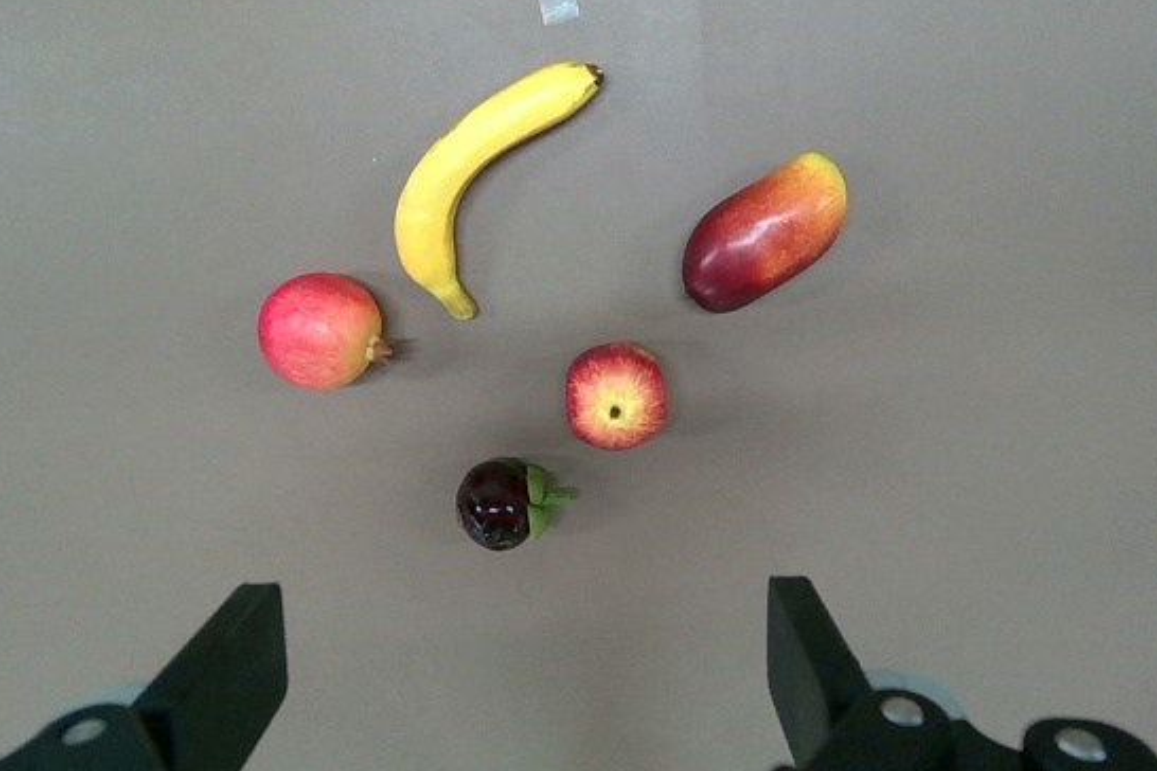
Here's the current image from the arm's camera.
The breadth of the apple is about 64 millimeters.
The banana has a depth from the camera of 520 millimeters.
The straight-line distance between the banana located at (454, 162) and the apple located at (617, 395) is 180 millimeters.
